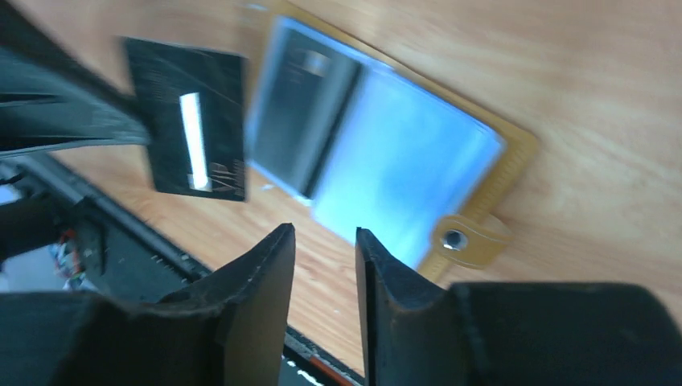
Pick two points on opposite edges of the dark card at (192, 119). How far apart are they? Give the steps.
Real size ≈ 4.7 cm
Opposite edges: (146, 119), (242, 119)
Apparent size = 242 − 146 = 96 px
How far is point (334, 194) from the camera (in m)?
0.198
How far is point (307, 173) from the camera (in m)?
0.207
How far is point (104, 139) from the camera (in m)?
0.164
